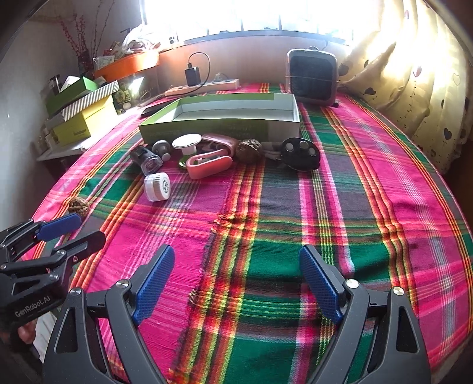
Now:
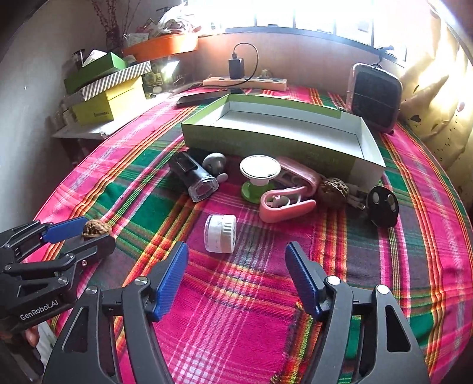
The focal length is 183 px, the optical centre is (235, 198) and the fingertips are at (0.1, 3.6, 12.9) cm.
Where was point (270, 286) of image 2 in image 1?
[192, 218]
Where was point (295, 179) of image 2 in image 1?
[218, 146]
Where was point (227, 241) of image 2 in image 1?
[158, 187]
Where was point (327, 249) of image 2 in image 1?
[242, 190]
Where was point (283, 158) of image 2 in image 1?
[209, 134]
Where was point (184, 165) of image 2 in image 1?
[138, 152]
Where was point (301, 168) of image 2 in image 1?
[222, 137]
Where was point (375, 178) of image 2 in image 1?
[293, 134]
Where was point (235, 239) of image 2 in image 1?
[169, 191]
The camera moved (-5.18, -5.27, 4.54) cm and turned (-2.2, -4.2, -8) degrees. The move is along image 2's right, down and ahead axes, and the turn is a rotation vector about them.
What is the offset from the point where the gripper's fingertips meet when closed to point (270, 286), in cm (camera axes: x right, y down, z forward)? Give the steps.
Match in image 1: (192, 218)
Lens distortion: too large to triangulate
Depth ≈ 11.1 cm
Right of the camera ≈ 2.4 cm
Down from the camera ≈ 6.0 cm
Offset = (right, down, depth) - fingertips = (2.4, 6.0, 11.1) - (0.1, 3.6, 12.9) = (2.3, 2.4, -1.8) cm
If I closed now, would that point be between the fingertips? maybe
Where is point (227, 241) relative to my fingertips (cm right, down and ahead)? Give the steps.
Match in image 1: (158, 187)
Lens distortion: small
With the camera's turn undone = (158, 187) rotated by (2.2, 4.2, 8) degrees = (176, 171)
Shift in y = 171 - 241 = -70 px
Pixels from centre = 171 - 198 = -27 px
Depth = (focal length * move down - pixels from centre * move ahead) / shift = (183 * (-5.27) - (-27) * 4.54) / (-70) = (-964.41 - (-122.58)) / (-70) = -841.83 / (-70) = 12.0 cm
Right of the camera = (x - centre x) * depth / focal length = (227 - 235) * 12.0 / 183 = -0.5 cm
Down from the camera = (y - centre y) * depth / focal length = (241 - 198) * 12.0 / 183 = 2.8 cm
Offset = (right, down, depth) - fingertips = (-0.5, 2.8, 12.0) - (0.1, 3.6, 12.9) = (-0.6, -0.8, -0.9) cm
If I closed now, would that point be between the fingertips? yes
